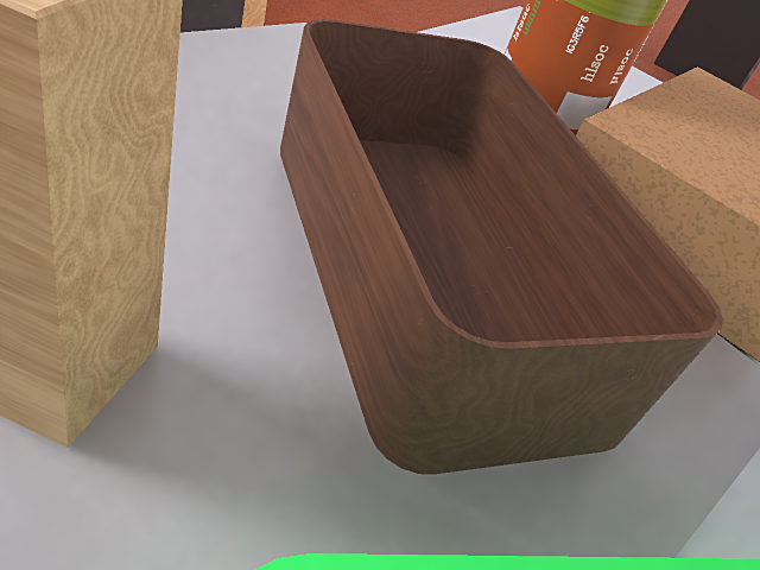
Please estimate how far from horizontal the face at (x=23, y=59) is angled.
90°.

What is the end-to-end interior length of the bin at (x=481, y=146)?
7.5 inches.

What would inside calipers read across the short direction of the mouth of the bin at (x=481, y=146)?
3.9 inches.

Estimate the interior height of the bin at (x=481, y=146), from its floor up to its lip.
2.3 inches.

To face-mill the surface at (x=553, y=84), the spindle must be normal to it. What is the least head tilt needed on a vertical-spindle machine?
90°.

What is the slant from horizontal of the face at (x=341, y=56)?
90°.

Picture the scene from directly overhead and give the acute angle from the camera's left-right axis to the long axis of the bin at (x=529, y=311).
73°.

